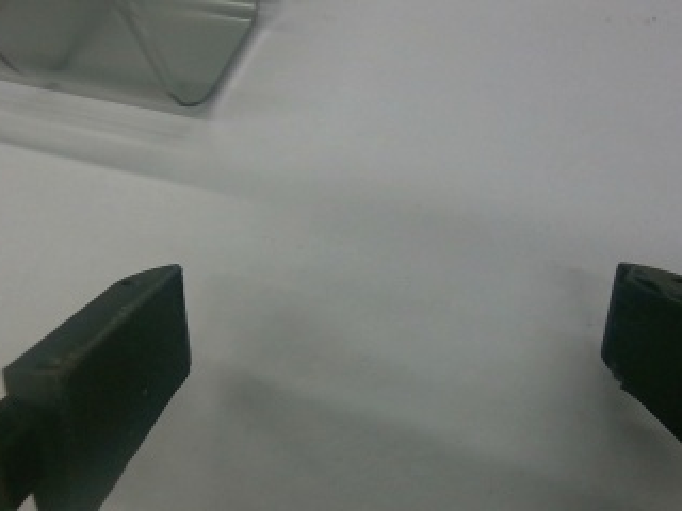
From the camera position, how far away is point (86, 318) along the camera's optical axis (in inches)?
2.67

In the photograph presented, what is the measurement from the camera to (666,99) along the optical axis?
5.57 inches

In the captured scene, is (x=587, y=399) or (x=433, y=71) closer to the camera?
(x=587, y=399)

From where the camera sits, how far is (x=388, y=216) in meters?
0.129

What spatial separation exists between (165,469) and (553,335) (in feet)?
0.306

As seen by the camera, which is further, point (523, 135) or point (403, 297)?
point (523, 135)

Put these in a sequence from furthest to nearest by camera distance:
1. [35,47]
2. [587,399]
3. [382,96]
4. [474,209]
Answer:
[35,47] > [382,96] > [474,209] > [587,399]

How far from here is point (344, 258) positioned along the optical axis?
0.123 meters

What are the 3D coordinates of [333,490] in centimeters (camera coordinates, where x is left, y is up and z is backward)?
(0.1, -4.9, -9.7)

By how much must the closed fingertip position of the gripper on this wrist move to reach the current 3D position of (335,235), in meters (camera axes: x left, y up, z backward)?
(0.013, 0.012, -0.015)

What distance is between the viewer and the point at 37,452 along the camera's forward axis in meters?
0.056

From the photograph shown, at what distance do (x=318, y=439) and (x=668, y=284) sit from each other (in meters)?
0.074

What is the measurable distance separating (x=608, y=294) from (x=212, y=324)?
9.9 cm

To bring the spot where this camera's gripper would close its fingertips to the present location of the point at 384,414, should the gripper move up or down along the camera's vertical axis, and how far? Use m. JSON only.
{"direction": "down", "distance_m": 0.029}

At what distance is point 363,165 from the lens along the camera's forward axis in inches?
5.44

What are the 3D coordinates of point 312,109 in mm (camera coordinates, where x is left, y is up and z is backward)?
(9, 47, -151)

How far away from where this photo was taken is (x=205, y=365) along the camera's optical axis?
112 millimetres

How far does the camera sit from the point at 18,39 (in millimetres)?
180

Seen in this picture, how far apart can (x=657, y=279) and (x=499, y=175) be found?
0.062 metres

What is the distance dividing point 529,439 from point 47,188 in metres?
0.151

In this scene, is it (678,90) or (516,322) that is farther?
(678,90)

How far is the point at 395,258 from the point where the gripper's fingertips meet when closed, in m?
0.012

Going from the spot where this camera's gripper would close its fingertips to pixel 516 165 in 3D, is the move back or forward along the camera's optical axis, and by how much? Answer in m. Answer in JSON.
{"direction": "forward", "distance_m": 0.021}

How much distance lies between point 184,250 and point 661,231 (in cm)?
12.8

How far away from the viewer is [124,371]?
2.67 inches

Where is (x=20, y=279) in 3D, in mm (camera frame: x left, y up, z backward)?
(88, -7, -128)

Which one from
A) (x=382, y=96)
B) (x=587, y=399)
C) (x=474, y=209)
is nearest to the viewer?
(x=587, y=399)
